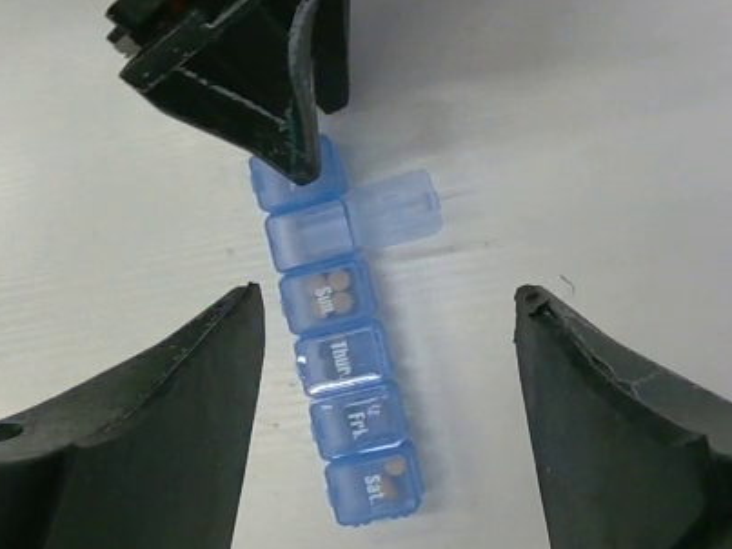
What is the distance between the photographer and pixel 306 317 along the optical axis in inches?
12.42

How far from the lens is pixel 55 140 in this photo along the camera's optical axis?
0.360 meters

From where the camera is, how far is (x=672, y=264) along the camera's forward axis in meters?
0.306

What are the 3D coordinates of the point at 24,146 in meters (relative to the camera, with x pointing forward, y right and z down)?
(0.364, -0.174, -0.066)

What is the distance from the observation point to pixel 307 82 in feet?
0.827

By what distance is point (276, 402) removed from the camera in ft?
1.129

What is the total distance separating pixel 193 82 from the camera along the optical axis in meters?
0.251

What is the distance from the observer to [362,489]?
0.314 metres

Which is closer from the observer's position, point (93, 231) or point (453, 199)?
point (453, 199)

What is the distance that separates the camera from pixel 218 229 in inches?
13.60

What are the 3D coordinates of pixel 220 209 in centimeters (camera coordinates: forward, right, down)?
(34.5, -7.0, -3.2)

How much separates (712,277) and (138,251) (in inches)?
10.56

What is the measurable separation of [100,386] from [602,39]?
28.1 centimetres

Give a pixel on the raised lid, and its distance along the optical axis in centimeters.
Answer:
(402, 208), 32.4 centimeters

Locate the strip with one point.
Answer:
(346,362)

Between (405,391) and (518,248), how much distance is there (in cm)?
8.4

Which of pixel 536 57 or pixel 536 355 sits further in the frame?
pixel 536 57

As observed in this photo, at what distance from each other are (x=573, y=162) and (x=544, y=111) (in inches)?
1.04

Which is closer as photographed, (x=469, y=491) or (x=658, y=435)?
(x=658, y=435)
